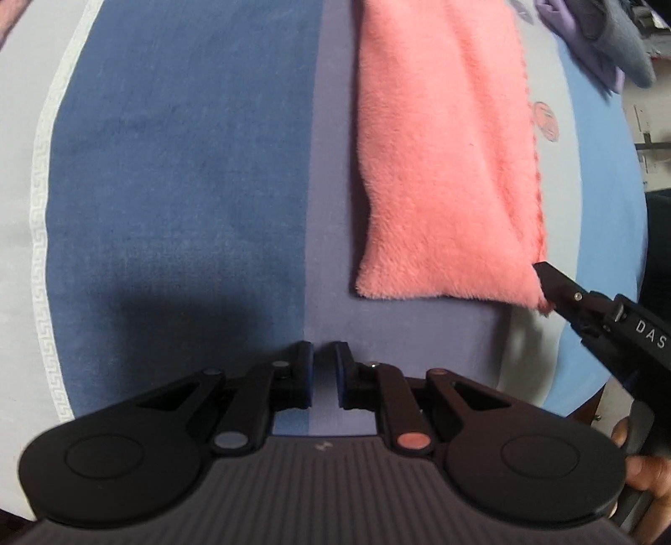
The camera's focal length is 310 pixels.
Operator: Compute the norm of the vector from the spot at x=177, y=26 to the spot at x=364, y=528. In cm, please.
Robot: ~20.4 centimeters
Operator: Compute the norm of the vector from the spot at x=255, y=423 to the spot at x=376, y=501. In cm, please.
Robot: ~3.5 centimeters
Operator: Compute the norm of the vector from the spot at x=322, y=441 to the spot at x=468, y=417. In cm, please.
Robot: ~3.6 centimeters
